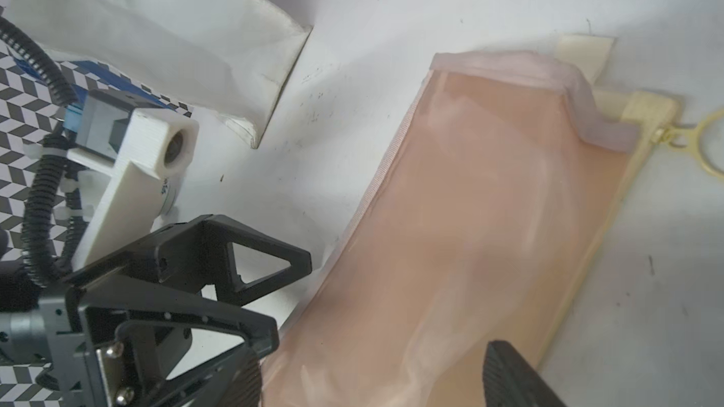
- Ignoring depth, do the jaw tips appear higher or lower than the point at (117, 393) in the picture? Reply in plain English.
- In the picture, the jaw tips appear higher than the point at (117, 393).
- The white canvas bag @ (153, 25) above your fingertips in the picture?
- Yes.
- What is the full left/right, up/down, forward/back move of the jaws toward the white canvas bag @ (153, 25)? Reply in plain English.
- About 0.20 meters left, 0.06 meters up and 0.30 meters forward.
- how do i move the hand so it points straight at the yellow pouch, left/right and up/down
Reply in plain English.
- Jog 0.11 meters right and 0.05 meters up.
